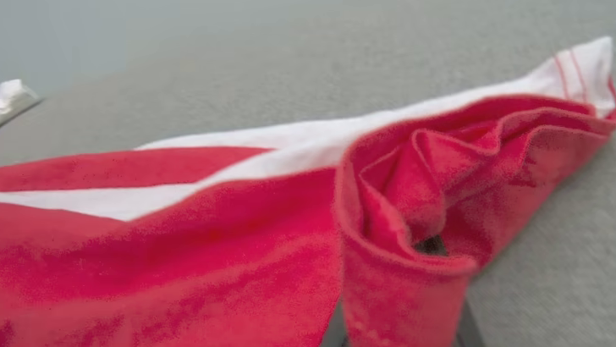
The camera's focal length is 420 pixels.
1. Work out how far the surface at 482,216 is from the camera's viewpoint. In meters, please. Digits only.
0.113
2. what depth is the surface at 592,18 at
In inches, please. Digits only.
7.3
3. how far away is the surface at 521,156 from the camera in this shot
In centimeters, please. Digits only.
11.0
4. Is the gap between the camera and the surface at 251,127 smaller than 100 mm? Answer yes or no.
no
